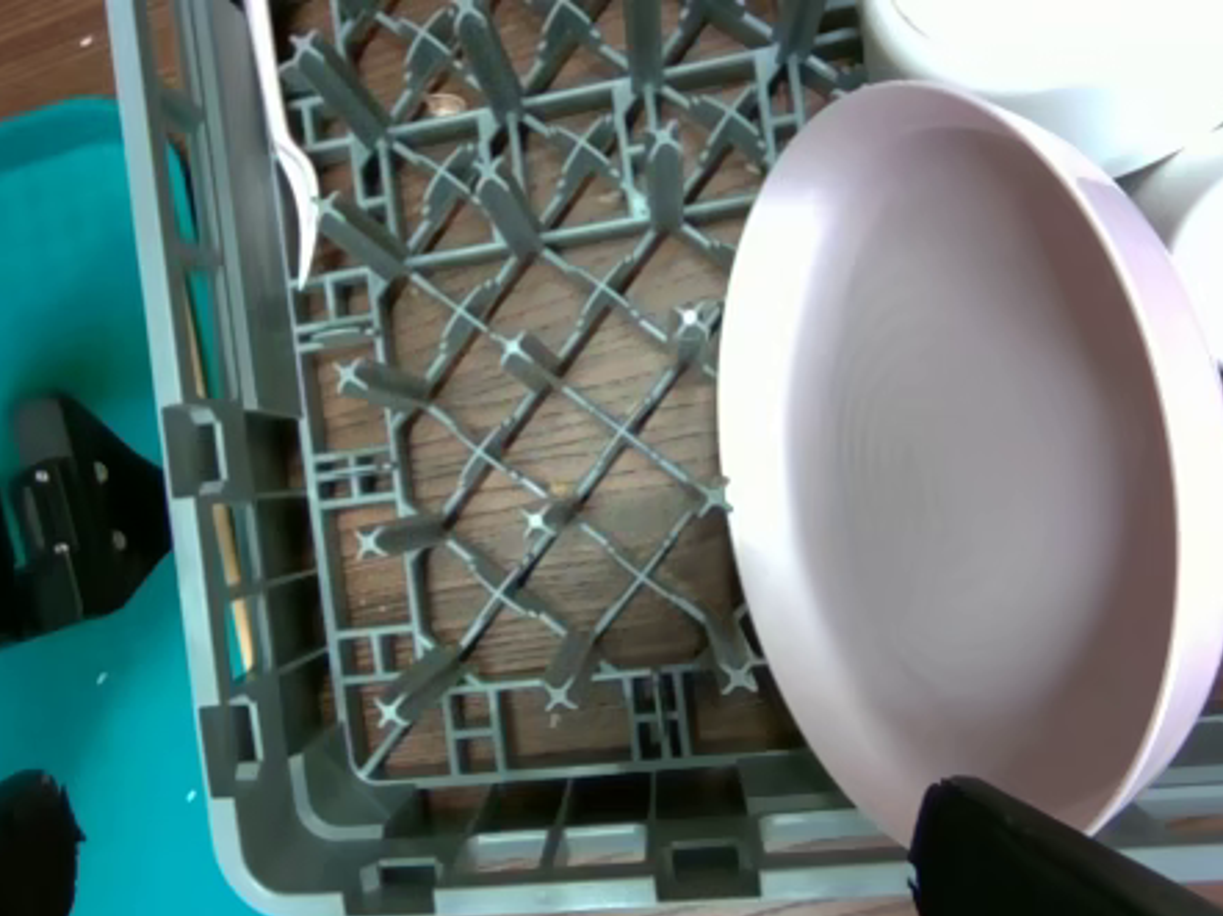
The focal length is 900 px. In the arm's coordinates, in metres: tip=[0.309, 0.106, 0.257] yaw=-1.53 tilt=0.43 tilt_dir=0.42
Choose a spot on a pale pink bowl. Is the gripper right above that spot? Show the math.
Pale pink bowl: at (983, 466)
Spot straight below the gripper: (607, 567)
Offset right in the image ≈ 0.096 m
Offset up in the image ≈ 0.040 m
Image right, in the arm's axes = (cos(yaw), sin(yaw)) = (cos(-1.53), sin(-1.53)) = (0.041, -0.999)
Image up, in the arm's axes = (-sin(yaw), cos(yaw)) = (0.999, 0.041)
Move = offset right × image right + offset up × image up = 0.096 × (0.041, -0.999) + 0.040 × (0.999, 0.041) = (0.044, -0.094) m
Goal = tip + move = (0.309, 0.106) + (0.044, -0.094) = (0.353, 0.012) m
Length of the move = √(0.044² + (-0.094)²) = 0.104 m
Lined up (within 0.02 m)? 0.104 ≥ 0.02, so no
